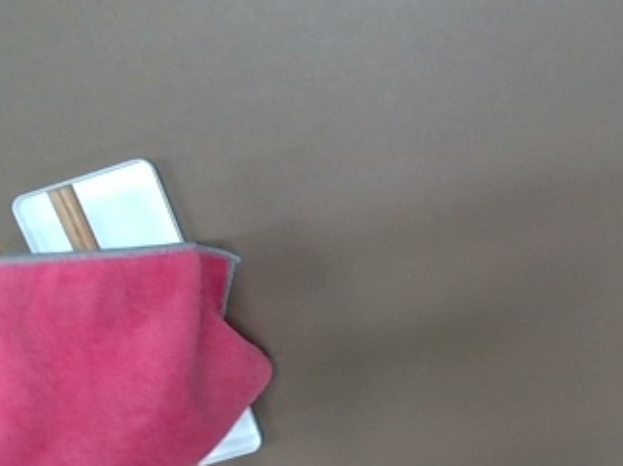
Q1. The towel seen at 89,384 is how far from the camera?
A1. roughly 17.8 in

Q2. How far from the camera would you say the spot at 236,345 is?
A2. roughly 21.2 in

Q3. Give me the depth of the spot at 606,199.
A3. roughly 20.8 in

